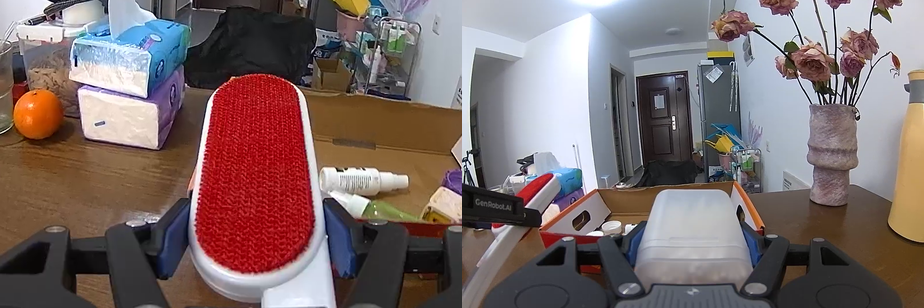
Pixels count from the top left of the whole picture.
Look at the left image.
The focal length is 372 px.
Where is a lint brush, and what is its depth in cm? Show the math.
Pixel: (255, 167)
Edge pixels: (191, 209), (319, 192)
Size in the image = √((319 − 191)² + (209 − 192)²) = 129 px
True size ≈ 4.8 cm
Distance from the camera = focal length × true size ÷ size in the image = 372 × 4.8 ÷ 129 = 13.8 cm
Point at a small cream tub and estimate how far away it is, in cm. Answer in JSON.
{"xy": [445, 207], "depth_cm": 31.5}
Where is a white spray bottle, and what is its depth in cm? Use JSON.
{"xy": [362, 180], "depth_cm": 36.0}
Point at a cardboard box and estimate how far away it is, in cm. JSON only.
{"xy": [389, 132], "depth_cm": 46.3}
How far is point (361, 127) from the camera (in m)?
0.462
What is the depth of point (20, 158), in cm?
36.2
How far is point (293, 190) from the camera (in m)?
0.136
